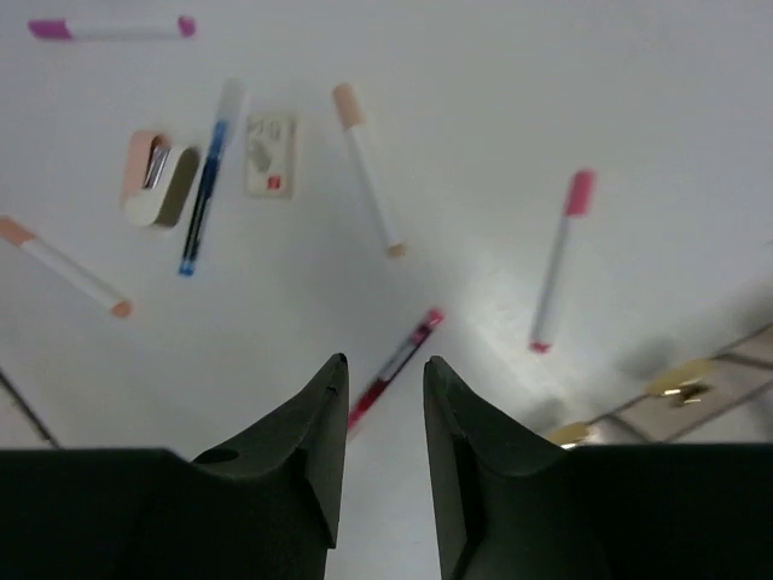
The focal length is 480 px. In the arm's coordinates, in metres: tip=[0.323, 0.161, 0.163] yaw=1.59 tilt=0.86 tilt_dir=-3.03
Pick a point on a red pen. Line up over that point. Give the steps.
Red pen: at (433, 317)
Spot straight below the gripper: (418, 327)
Gap right in the image ~ 0.009 m
Gap up in the image ~ 0.007 m
Image right, in the arm's axes = (cos(yaw), sin(yaw)) = (cos(1.59), sin(1.59)) = (-0.019, 1.000)
Image up, in the arm's axes = (-sin(yaw), cos(yaw)) = (-1.000, -0.019)
Move = gap right * image right + gap up * image up = 0.009 * (-0.019, 1.000) + 0.007 * (-1.000, -0.019) = (-0.007, 0.009) m
Goal = tip + move = (0.323, 0.161) + (-0.007, 0.009) = (0.316, 0.170) m
Distance to move = sqrt((-0.007)**2 + 0.009**2) = 0.011 m
Lined up to begin with (within 0.02 m)? 0.011 < 0.02, so yes
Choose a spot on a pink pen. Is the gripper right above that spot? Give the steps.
Pink pen: at (581, 190)
Spot straight below the gripper: (418, 327)
Gap right in the image ~ 0.109 m
Gap up in the image ~ 0.090 m
Image right, in the arm's axes = (cos(yaw), sin(yaw)) = (cos(1.59), sin(1.59)) = (-0.019, 1.000)
Image up, in the arm's axes = (-sin(yaw), cos(yaw)) = (-1.000, -0.019)
Move = gap right * image right + gap up * image up = 0.109 * (-0.019, 1.000) + 0.090 * (-1.000, -0.019) = (-0.092, 0.107) m
Goal = tip + move = (0.323, 0.161) + (-0.092, 0.107) = (0.231, 0.268) m
Distance to move = sqrt((-0.092)**2 + 0.107**2) = 0.141 m
Lined up (within 0.02 m)? 0.141 >= 0.02, so no
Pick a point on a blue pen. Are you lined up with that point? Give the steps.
Blue pen: at (234, 91)
Spot straight below the gripper: (418, 327)
Gap right in the image ~ -0.130 m
Gap up in the image ~ 0.169 m
Image right, in the arm's axes = (cos(yaw), sin(yaw)) = (cos(1.59), sin(1.59)) = (-0.019, 1.000)
Image up, in the arm's axes = (-sin(yaw), cos(yaw)) = (-1.000, -0.019)
Move = gap right * image right + gap up * image up = -0.130 * (-0.019, 1.000) + 0.169 * (-1.000, -0.019) = (-0.167, -0.133) m
Goal = tip + move = (0.323, 0.161) + (-0.167, -0.133) = (0.156, 0.028) m
Distance to move = sqrt((-0.167)**2 + (-0.133)**2) = 0.213 m
Lined up (within 0.02 m)? 0.213 >= 0.02, so no
